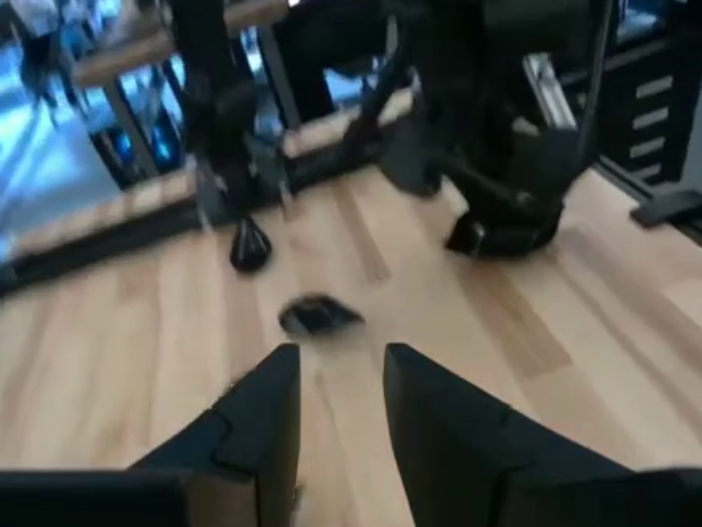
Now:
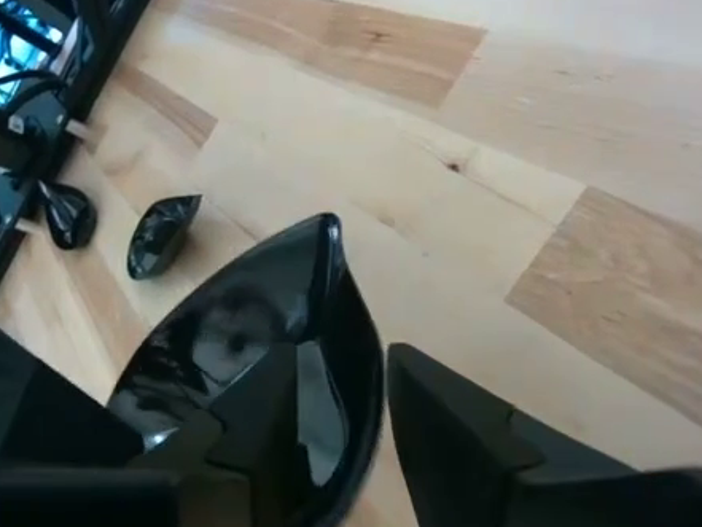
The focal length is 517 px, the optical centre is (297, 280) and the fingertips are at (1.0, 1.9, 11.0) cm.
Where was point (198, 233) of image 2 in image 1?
[341, 338]
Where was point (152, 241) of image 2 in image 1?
[304, 315]
